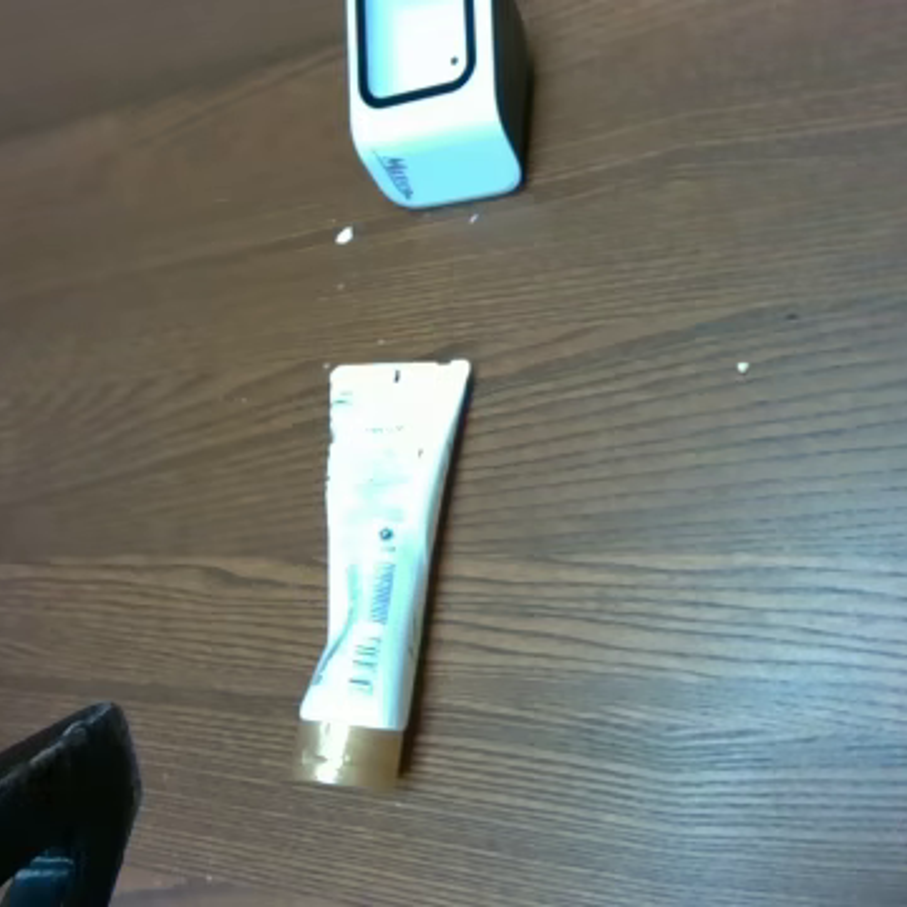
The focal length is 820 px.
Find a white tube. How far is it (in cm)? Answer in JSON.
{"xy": [396, 401], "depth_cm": 43.7}
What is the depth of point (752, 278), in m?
0.40
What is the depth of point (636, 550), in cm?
37.5
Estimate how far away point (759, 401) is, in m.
0.38
